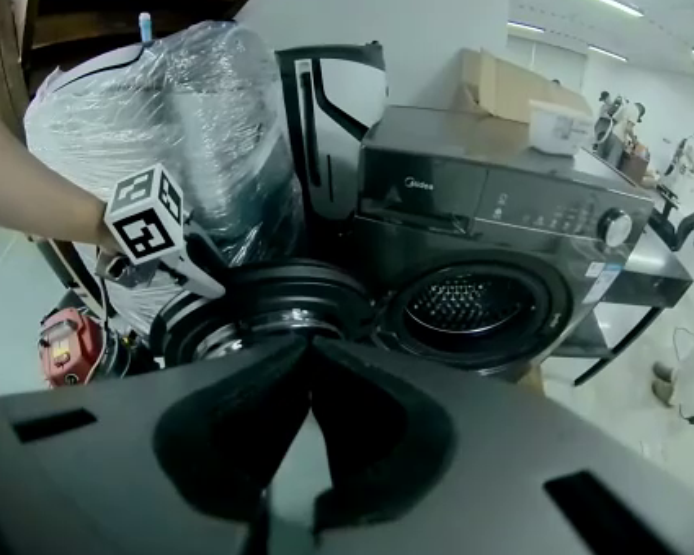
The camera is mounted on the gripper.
What's the distance from my viewpoint to the washer located at x=508, y=208 in inches? Number only.

14.0

Say the depth of the point at x=345, y=103. (in inches) Number only.

33.4

Determine the additional camera distance of the point at x=366, y=106 over the point at x=461, y=270. (in inches) Number only.

15.5

